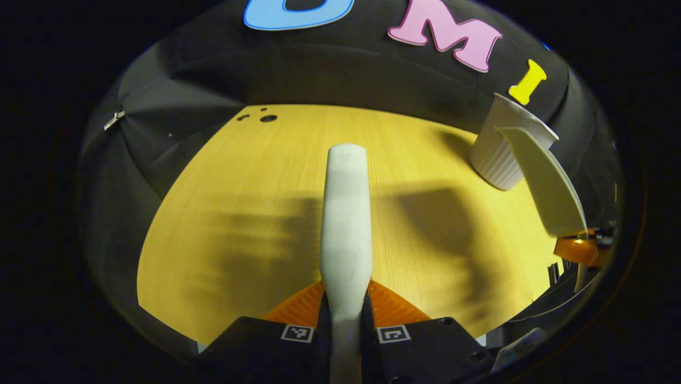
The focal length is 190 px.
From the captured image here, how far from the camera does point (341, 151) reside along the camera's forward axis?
5.78 inches

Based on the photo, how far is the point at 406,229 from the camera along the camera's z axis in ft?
0.858

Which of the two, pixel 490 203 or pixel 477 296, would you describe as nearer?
pixel 477 296

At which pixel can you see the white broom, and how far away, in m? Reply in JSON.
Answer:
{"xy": [345, 217], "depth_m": 0.117}

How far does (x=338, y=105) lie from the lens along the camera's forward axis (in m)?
0.561

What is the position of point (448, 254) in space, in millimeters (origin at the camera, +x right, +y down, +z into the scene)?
(168, 109, 232)

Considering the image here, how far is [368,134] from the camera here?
0.447 m

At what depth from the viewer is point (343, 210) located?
0.119 meters

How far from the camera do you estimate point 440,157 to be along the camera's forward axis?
1.366 feet

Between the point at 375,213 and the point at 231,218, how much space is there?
0.227m

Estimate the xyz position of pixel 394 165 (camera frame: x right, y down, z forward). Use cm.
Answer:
(11.5, -6.4, 36.9)

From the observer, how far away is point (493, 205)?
316 mm

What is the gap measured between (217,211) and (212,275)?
0.119m

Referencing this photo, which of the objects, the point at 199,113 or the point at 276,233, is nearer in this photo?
the point at 276,233

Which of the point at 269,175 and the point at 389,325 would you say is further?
the point at 269,175

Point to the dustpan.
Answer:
(543, 180)

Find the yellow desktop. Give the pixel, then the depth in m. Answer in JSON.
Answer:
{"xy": [252, 206], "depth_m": 0.266}

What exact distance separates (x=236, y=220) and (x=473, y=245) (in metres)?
0.396

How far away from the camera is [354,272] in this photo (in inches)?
3.92

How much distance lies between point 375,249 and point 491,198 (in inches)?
13.42

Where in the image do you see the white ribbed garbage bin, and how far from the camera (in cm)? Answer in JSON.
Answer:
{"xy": [495, 154], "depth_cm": 33.2}
